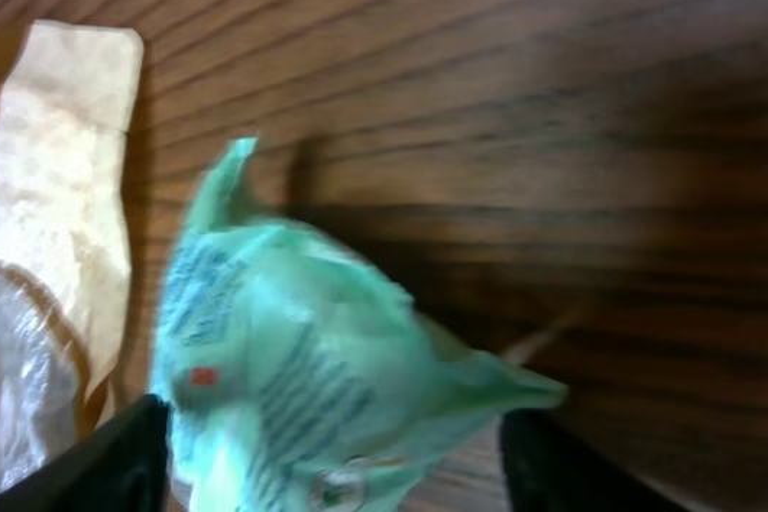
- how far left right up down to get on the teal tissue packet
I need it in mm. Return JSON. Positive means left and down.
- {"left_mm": 4, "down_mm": -17}
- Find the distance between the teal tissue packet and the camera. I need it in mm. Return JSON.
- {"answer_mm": 79}
